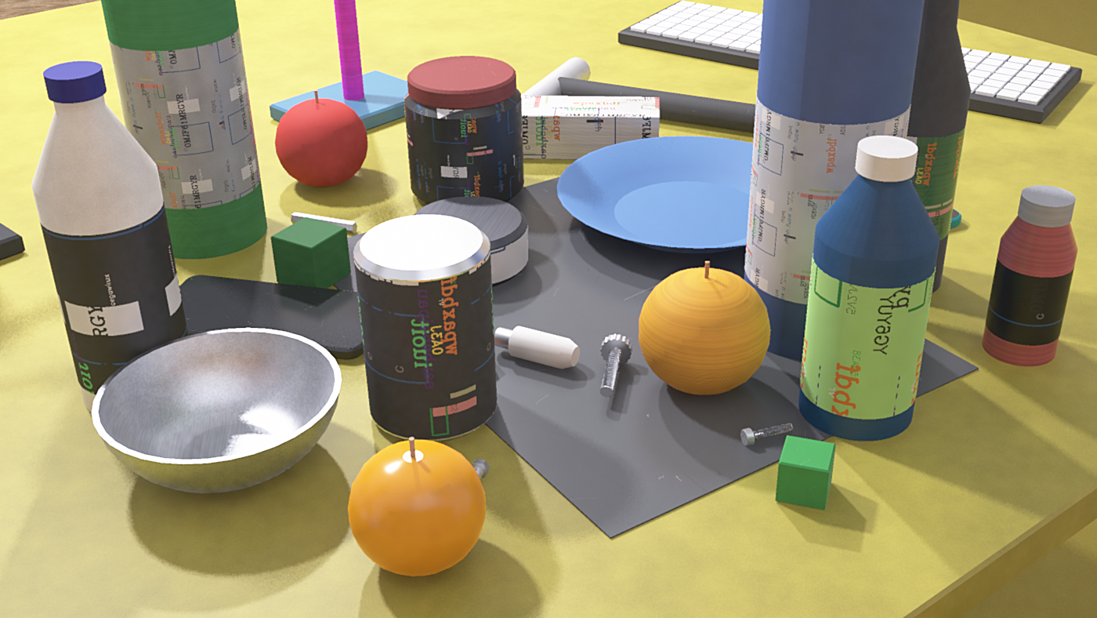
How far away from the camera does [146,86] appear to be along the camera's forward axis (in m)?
0.850

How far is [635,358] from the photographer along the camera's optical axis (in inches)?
30.91

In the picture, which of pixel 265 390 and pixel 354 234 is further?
pixel 354 234

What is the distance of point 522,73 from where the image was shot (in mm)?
1248

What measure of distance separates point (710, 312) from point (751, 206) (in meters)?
0.095

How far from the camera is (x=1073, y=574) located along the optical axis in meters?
1.682

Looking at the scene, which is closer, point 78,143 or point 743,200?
point 78,143

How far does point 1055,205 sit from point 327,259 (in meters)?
0.462

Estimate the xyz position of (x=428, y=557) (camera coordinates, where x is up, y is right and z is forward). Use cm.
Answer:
(-11.5, -5.6, 58.9)

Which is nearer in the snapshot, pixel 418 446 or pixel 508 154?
pixel 418 446

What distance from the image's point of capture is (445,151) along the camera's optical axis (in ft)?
3.094

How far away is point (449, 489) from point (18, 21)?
3.554 ft

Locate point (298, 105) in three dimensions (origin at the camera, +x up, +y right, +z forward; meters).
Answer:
(0.160, -0.197, 0.996)

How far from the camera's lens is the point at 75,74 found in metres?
0.662

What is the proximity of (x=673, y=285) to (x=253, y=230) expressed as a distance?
1.167 feet

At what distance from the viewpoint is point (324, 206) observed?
3.240 feet

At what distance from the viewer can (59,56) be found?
4.321 ft
